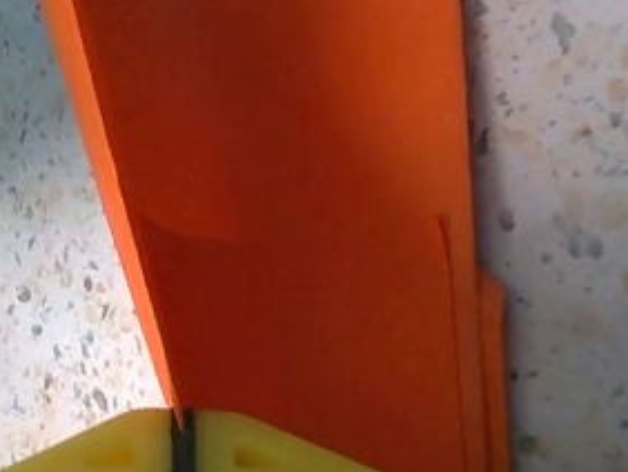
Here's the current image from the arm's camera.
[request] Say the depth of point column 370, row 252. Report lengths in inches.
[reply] 4.2
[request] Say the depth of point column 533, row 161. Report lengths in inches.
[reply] 3.9
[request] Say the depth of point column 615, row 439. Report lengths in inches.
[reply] 3.6
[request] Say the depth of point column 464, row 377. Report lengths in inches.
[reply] 3.9
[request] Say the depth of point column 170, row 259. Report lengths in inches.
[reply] 4.8
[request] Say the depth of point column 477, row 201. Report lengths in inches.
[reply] 4.0
